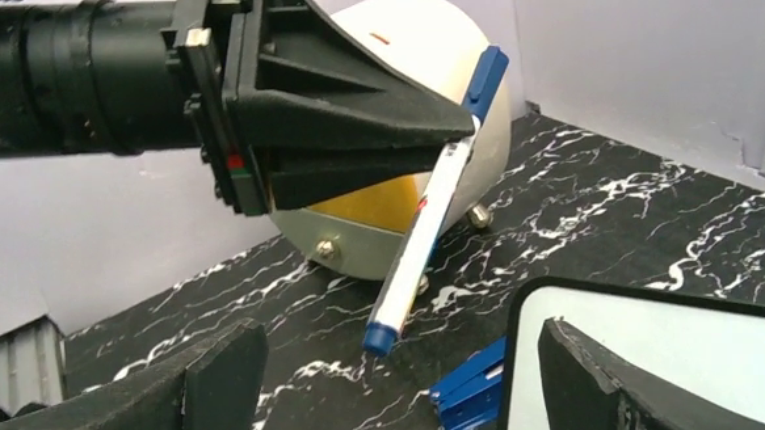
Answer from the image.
[request] How much reach is still needed along the approach axis to get level with the blue marker cap at 379,338? Round it.
[reply] The forward distance from the fingertips along the tool axis to the blue marker cap at 379,338 is 1 cm.
[request] So if I just push forward from here, do I pass within 4.5 cm of the blue marker cap at 379,338?
[reply] Yes.
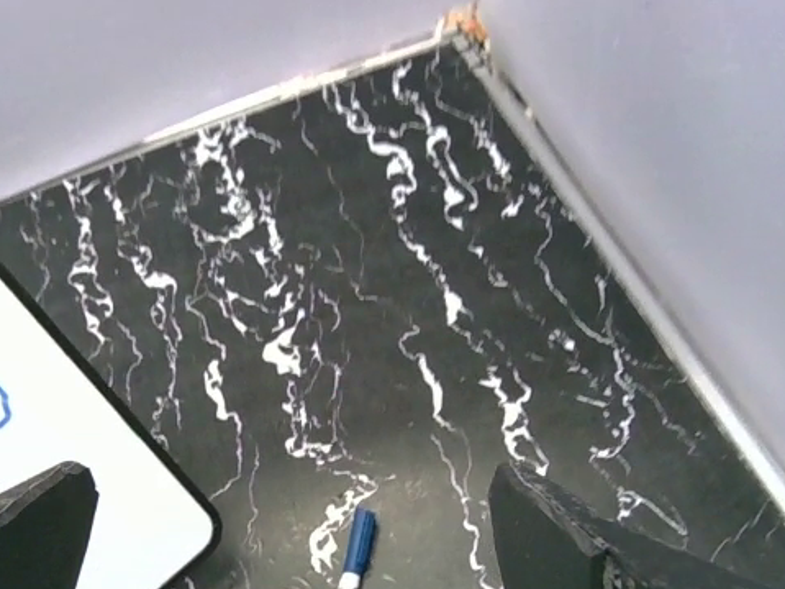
[request] How much reach is still needed along the approach axis to get level with the blue marker cap at 366,519? Round it.
[reply] The forward distance from the fingertips along the tool axis to the blue marker cap at 366,519 is 13 cm.
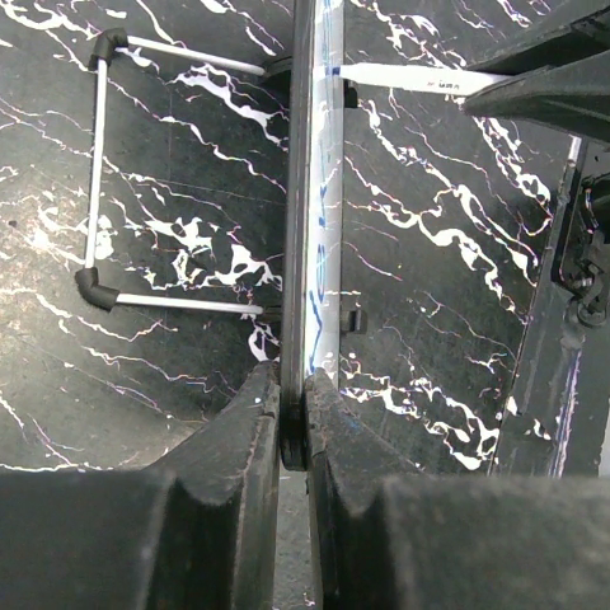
[request] How much reach is still needed along the approach axis to get level with the white marker at 446,81? Round it.
[reply] The forward distance from the fingertips along the tool axis to the white marker at 446,81 is 15 cm.
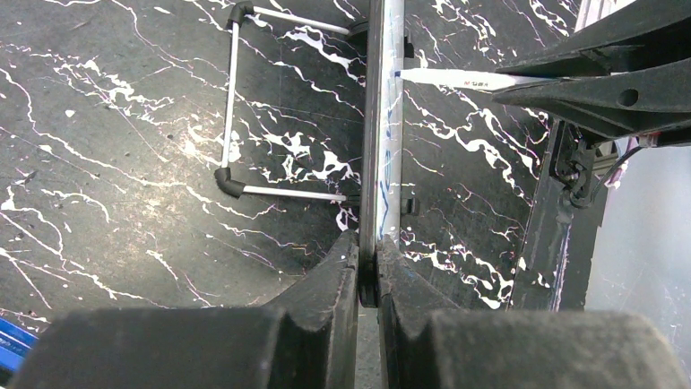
[request] How much reach is still needed along the approach axis to get level with the white marker at 457,78? Round it.
[reply] The forward distance from the fingertips along the tool axis to the white marker at 457,78 is 12 cm.
